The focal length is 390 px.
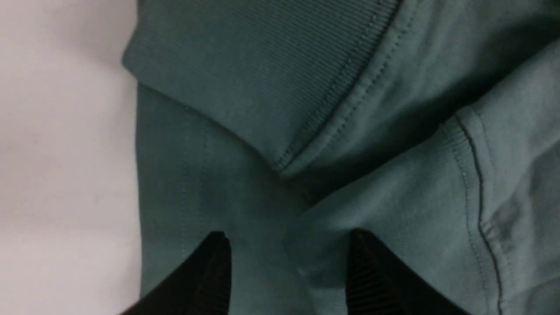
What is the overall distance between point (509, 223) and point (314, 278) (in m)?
0.061

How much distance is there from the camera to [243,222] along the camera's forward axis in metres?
0.135

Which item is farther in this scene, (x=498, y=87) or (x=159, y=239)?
(x=159, y=239)

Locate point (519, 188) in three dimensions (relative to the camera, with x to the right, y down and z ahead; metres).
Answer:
(0.069, 0.008, 0.115)

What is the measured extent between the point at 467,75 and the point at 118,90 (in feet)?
0.315

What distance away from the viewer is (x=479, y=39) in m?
0.100

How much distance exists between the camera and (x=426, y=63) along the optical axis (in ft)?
0.327

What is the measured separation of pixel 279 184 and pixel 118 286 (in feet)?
0.255

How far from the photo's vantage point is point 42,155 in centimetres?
12.7

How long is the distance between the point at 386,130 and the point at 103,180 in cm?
9.0

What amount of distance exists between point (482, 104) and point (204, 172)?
3.26 inches

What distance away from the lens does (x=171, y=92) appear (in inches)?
4.37

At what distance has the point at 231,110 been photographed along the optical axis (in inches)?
4.35

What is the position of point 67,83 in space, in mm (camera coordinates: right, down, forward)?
(-62, -23, 115)

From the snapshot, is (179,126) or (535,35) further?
(179,126)

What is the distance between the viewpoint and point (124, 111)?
117 mm

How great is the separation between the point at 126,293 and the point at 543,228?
146 millimetres

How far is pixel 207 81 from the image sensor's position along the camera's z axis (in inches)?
4.21

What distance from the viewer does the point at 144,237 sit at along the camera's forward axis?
0.456 ft

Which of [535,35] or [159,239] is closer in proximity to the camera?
[535,35]

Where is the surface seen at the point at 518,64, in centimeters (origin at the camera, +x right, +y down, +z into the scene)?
(6.1, -2.5, 10.2)
